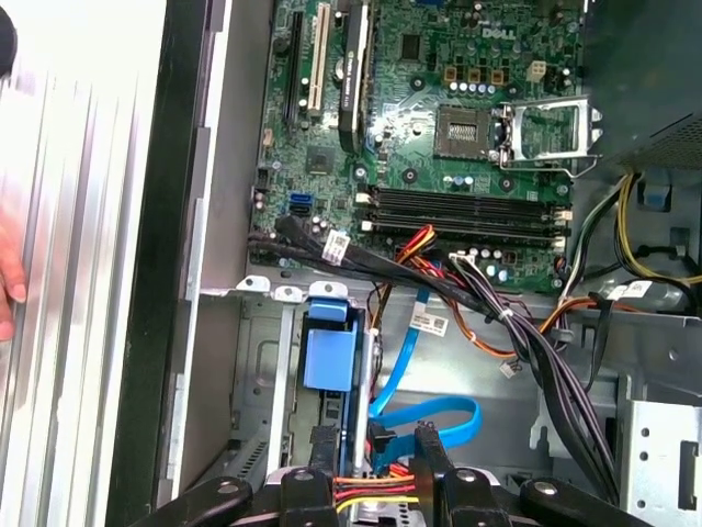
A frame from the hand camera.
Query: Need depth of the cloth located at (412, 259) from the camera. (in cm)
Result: not found
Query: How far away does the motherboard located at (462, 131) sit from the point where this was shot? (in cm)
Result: approx. 33.8 cm
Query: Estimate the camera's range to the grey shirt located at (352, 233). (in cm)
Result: not in this picture
